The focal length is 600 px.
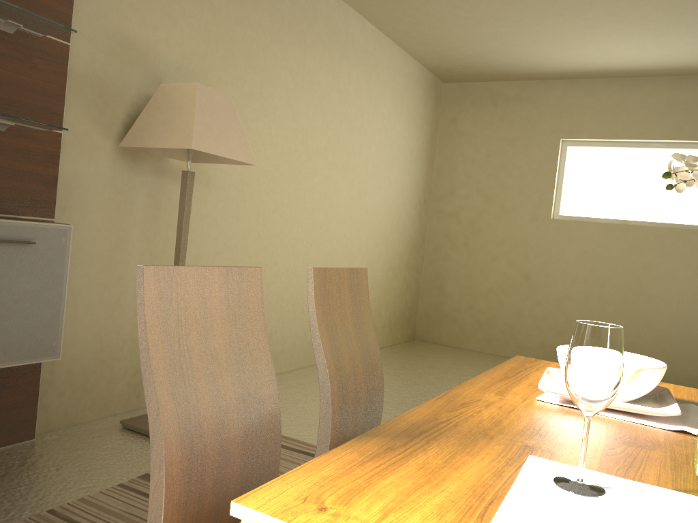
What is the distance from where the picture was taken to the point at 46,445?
280cm

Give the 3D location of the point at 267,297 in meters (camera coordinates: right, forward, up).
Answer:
(-0.60, 4.42, -0.27)

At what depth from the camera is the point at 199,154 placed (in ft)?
11.2

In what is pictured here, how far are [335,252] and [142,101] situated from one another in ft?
7.67

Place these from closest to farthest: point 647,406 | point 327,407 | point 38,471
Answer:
point 647,406, point 327,407, point 38,471

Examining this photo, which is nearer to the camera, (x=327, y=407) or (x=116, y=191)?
(x=327, y=407)

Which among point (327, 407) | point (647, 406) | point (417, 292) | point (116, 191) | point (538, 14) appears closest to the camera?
point (647, 406)

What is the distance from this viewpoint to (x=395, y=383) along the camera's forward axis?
188 inches

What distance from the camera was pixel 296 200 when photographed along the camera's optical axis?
4.60 metres

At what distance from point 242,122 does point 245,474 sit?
3061 millimetres

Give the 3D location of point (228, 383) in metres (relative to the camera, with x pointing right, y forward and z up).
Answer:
(-0.25, 1.23, -0.25)

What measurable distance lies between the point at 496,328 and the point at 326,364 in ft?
17.5

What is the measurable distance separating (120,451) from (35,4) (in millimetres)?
2031

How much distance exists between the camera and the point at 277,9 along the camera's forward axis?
4143mm

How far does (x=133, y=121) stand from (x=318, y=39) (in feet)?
6.37

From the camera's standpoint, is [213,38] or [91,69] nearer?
[91,69]

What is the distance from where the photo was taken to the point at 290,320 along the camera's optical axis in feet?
15.5

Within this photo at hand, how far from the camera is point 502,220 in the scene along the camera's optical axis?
6.60 metres

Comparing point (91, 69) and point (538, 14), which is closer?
point (91, 69)

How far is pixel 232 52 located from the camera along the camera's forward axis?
3.79 m

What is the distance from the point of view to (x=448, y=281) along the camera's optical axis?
271 inches

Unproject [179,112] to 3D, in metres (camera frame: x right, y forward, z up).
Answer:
(-0.82, 2.94, 0.73)

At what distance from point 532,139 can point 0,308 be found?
18.1 ft
